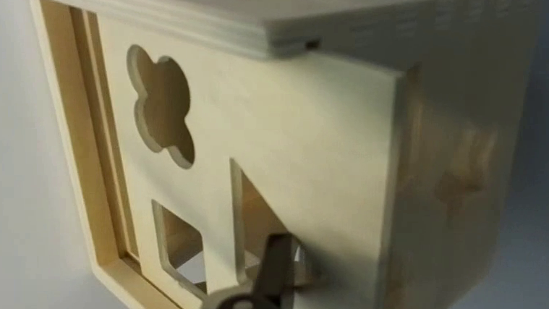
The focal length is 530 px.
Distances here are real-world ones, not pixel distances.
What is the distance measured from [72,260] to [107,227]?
0.025m

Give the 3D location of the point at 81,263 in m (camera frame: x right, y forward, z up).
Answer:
(-0.090, 0.260, -0.051)

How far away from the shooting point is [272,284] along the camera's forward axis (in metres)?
0.128

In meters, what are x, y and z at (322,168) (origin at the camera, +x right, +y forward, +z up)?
(0.013, 0.142, -0.004)

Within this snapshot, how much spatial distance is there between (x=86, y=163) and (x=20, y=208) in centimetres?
3.2

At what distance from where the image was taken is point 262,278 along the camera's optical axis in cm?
12.8

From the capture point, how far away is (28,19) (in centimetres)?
21.6

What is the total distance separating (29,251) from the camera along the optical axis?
24.3cm

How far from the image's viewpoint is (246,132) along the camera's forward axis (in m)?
0.159

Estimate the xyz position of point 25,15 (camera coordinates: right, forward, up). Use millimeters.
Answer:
(-92, 215, 51)

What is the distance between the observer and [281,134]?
149mm

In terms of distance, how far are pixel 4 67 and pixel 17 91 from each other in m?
0.010

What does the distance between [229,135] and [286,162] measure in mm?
23

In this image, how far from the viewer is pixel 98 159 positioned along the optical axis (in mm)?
238

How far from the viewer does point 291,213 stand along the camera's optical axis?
0.156m

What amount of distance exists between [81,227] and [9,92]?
0.224ft

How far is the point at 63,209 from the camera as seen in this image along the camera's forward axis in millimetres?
247
